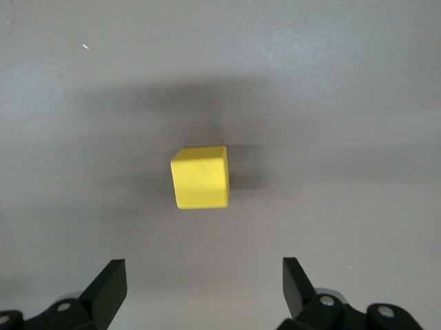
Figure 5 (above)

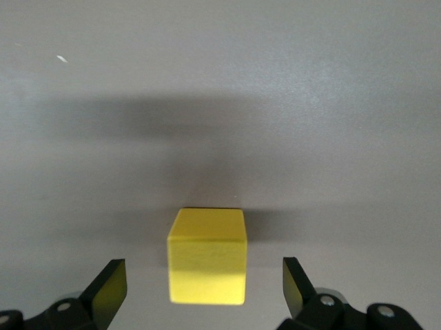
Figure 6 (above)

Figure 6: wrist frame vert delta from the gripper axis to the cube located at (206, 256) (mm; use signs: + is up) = 2
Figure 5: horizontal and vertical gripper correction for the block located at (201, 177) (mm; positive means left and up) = (8, 39)
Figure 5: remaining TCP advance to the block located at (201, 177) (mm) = 90
